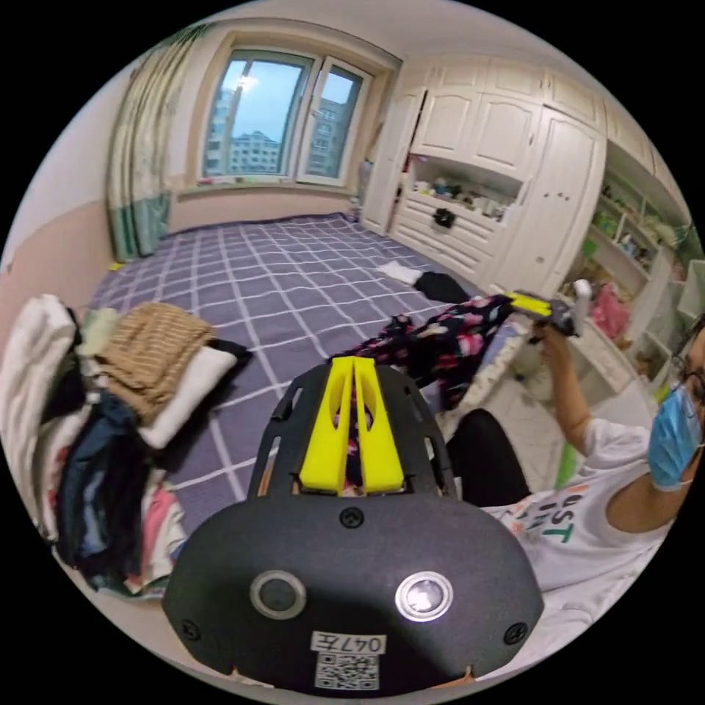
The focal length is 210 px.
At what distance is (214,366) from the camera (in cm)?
37.2

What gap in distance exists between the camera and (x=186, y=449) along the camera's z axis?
1.070ft

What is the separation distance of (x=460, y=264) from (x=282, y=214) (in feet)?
5.08

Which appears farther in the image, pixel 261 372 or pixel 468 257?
pixel 468 257

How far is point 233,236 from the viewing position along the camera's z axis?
119.7 cm

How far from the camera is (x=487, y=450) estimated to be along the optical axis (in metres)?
0.45

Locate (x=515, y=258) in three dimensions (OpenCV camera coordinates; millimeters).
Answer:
(1018, -629, 993)

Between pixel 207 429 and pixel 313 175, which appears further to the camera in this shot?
pixel 313 175

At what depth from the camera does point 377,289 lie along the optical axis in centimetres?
101.0

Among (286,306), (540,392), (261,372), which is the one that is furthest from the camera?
(540,392)

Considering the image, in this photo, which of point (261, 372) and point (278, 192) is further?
point (278, 192)

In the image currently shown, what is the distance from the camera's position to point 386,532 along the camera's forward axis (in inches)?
1.68

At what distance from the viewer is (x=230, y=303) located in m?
0.68

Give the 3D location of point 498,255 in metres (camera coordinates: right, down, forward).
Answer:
(0.938, -0.670, 1.076)

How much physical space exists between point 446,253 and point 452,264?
8.8 centimetres

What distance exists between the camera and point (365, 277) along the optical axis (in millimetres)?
1078

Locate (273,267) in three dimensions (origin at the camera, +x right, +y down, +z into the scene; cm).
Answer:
(-41.6, -45.6, 94.4)

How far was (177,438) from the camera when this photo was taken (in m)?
0.33

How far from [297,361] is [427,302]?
2.620 feet

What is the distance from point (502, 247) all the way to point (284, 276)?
1.34 meters

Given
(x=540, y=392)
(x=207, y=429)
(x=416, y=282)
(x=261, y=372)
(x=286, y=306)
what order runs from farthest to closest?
(x=540, y=392), (x=416, y=282), (x=286, y=306), (x=261, y=372), (x=207, y=429)

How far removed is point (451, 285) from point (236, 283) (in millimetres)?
1252

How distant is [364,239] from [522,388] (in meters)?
1.97
